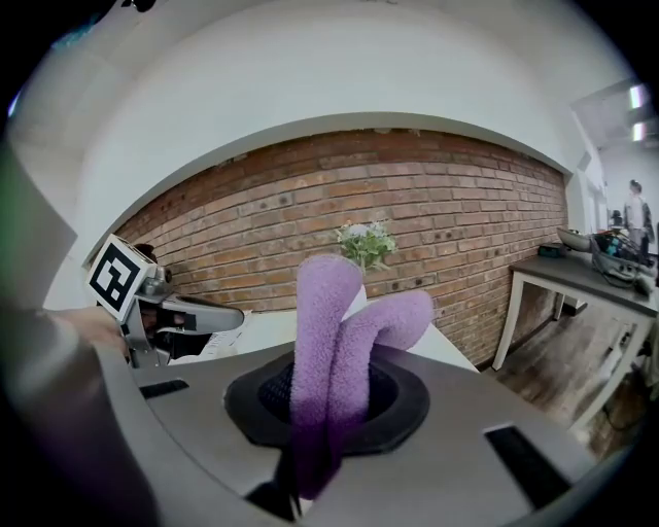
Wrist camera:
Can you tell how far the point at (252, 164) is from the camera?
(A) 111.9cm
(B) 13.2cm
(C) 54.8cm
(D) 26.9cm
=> (C) 54.8cm
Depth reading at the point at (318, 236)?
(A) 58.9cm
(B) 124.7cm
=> (A) 58.9cm
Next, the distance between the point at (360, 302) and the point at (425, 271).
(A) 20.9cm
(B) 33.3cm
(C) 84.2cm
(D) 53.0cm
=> (B) 33.3cm
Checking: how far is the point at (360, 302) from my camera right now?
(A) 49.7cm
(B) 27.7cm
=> (A) 49.7cm
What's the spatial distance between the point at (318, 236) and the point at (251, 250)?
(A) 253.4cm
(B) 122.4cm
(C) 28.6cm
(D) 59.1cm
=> (C) 28.6cm
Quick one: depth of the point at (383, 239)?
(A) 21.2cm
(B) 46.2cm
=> (B) 46.2cm
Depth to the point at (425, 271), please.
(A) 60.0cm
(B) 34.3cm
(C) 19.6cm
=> (A) 60.0cm
